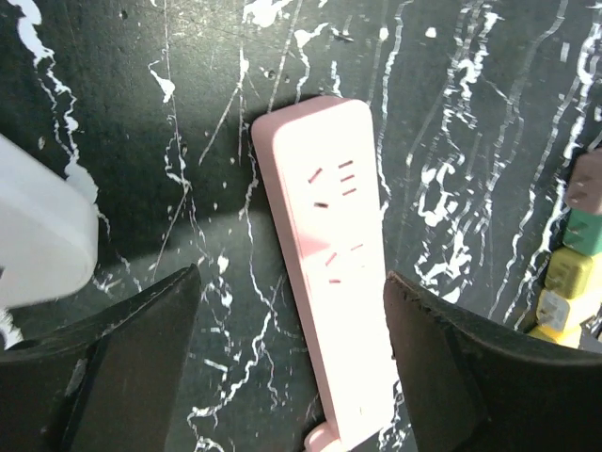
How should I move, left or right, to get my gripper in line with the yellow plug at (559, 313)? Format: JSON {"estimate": "right"}
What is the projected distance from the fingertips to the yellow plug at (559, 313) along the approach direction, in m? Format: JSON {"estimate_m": 0.070}
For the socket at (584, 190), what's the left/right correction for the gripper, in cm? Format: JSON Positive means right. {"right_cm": 21.0}
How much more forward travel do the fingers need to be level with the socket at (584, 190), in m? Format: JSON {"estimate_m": 0.109}
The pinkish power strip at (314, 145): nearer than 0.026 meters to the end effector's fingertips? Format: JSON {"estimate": false}
